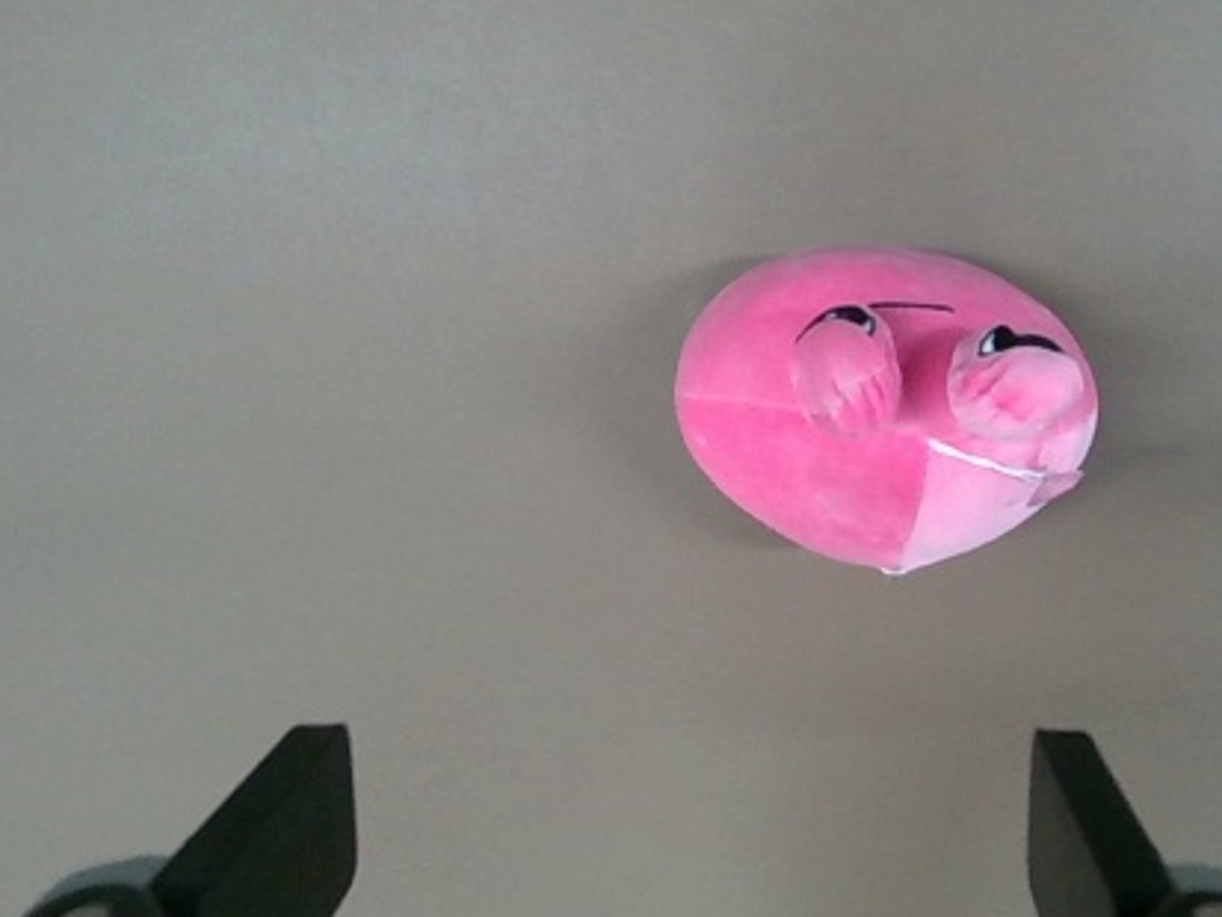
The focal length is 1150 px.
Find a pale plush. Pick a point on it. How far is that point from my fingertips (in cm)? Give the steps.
Where the fingertips would meet: pixel (691, 798), depth ≈ 16.4 cm
Pale plush: pixel (889, 403), depth ≈ 42.1 cm
Forward = object depth - fingertip depth = 42.1 - 16.4 = 25.7 cm
Right of the fingertips ≈ 5.6 cm
Down from the fingertips ≈ -4.8 cm
Straight-line distance = sqrt(forward^2 + right^2 + down^2) = sqrt(25.7^2 + 5.6^2 + (-4.8)^2) = 26.7 cm
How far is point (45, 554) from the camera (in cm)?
61.8
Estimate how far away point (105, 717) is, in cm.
63.3
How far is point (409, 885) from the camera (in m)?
0.646
